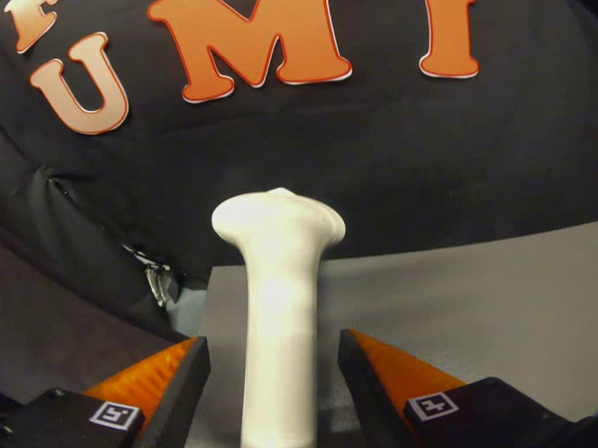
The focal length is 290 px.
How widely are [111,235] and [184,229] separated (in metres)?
0.401

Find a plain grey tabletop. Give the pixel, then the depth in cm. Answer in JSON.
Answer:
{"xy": [490, 304], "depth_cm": 17.5}

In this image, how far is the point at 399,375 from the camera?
100 mm

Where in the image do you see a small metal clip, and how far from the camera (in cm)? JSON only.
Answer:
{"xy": [156, 282], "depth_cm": 120.7}

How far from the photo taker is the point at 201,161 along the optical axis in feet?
2.318

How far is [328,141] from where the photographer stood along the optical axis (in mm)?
660

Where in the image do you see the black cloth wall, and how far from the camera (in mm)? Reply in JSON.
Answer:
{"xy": [420, 155], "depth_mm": 684}

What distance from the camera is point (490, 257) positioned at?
0.667 feet

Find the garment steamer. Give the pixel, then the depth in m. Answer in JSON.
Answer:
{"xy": [277, 339], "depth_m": 0.146}

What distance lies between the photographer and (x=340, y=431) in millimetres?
129

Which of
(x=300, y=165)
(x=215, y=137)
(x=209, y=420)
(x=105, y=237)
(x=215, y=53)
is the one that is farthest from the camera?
(x=105, y=237)

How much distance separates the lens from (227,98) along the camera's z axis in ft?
1.857

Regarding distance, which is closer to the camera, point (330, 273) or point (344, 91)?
point (330, 273)

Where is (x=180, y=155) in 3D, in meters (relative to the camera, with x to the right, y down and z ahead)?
(-0.308, -0.211, 0.689)

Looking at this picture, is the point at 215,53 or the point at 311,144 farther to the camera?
the point at 311,144

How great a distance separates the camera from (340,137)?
65.3 centimetres

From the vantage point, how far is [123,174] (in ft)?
2.434

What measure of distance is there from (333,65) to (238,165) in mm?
373

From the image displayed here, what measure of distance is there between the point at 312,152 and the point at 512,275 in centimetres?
57.7

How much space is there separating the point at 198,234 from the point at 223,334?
2.726ft

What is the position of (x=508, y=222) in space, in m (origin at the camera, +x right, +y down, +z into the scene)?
(0.777, -0.011, 0.851)
